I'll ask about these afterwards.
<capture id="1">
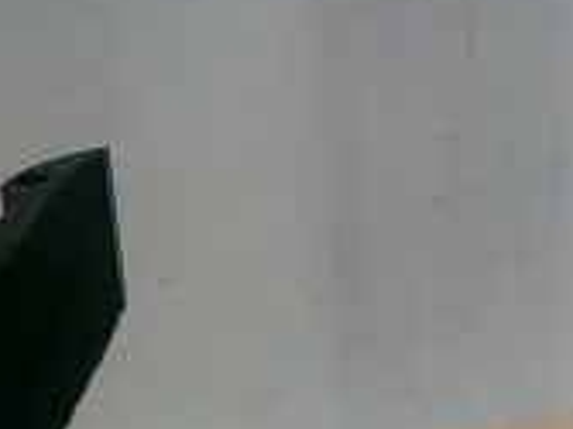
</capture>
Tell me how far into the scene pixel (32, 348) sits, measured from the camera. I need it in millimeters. Roughly 82 millimetres.
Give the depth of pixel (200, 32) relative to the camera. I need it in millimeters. Roughly 285 millimetres.
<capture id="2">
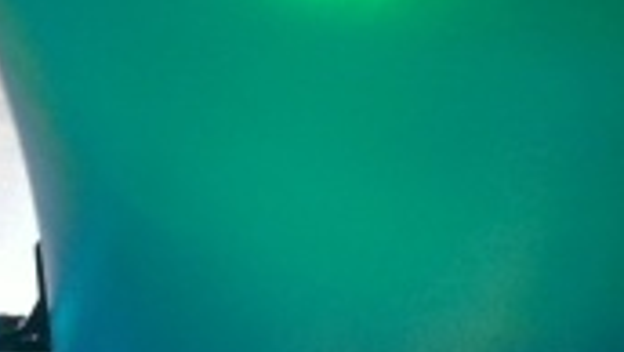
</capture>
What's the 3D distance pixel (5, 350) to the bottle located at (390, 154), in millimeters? Roughly 53 millimetres.
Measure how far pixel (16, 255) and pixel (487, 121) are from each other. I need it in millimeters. Roughly 249 millimetres.
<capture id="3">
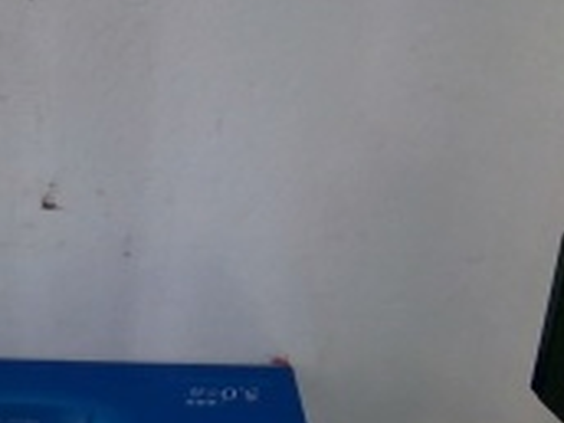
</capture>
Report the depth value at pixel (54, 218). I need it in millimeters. Roughly 320 millimetres.
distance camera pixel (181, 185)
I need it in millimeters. Roughly 324 millimetres.
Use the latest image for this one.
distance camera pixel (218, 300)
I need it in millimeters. Roughly 344 millimetres.
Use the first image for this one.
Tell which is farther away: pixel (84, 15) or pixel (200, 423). Pixel (200, 423).
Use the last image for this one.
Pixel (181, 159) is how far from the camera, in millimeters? Roughly 321 millimetres.
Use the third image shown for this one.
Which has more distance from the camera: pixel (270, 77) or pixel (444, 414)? Pixel (444, 414).
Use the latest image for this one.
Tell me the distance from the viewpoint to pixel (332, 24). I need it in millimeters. Roughly 313 millimetres.
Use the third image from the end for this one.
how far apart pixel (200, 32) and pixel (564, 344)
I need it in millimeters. Roughly 221 millimetres.
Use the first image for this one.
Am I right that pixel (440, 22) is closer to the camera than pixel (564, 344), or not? Yes.
